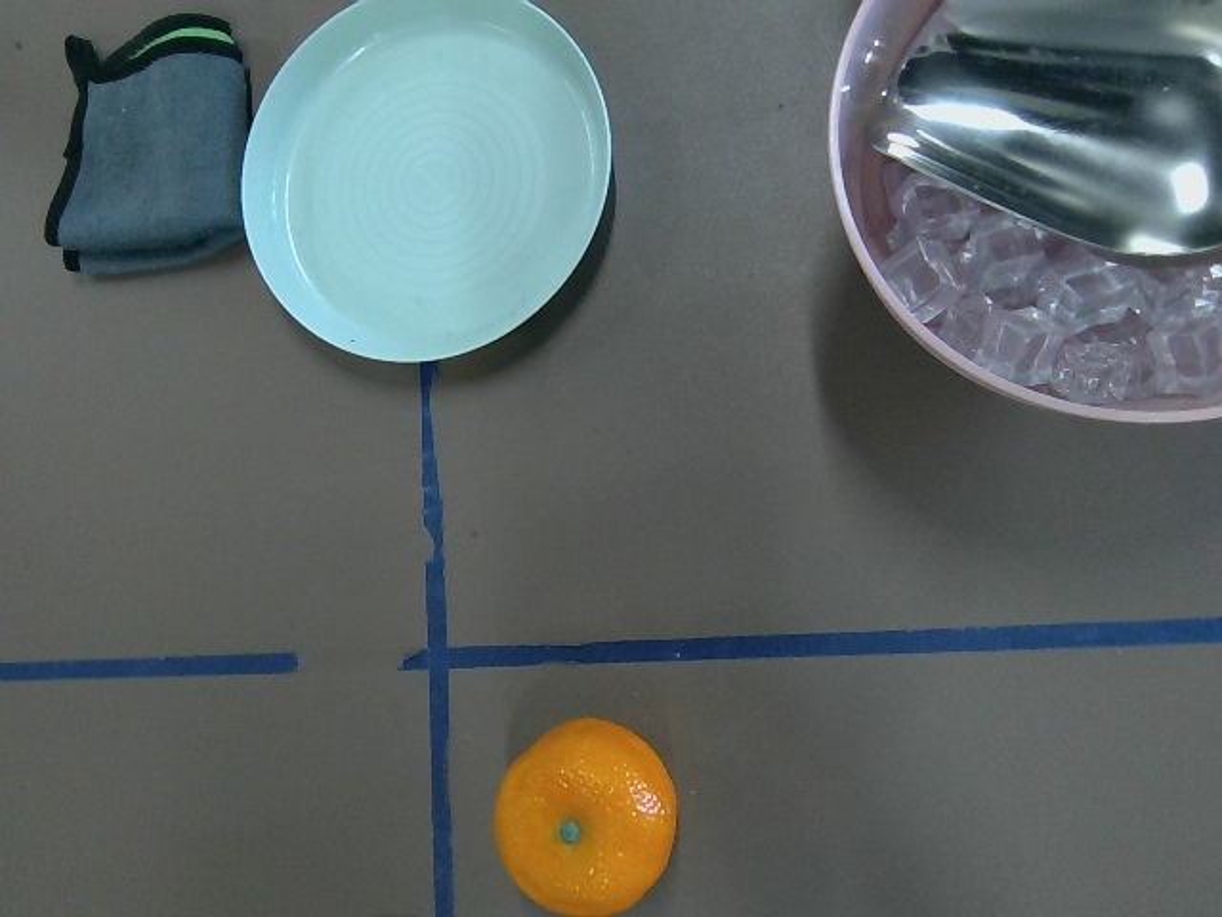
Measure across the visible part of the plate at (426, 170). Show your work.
Physical size ≈ 18.4 cm
Edges: (243, 181), (608, 181)
Size in pixels = 608 - 243 = 365 px
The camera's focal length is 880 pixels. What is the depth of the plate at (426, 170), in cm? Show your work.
Depth = focal length · physical size / size in pixels = 880 · 18.4 / 365 = 44.4 cm
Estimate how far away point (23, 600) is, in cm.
46.3
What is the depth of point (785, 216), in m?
0.40
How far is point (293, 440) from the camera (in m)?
0.44
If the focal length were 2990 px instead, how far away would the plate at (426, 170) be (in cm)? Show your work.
Depth = focal length · physical size / size in pixels = 2990 · 18.4 / 365 = 150.7 cm
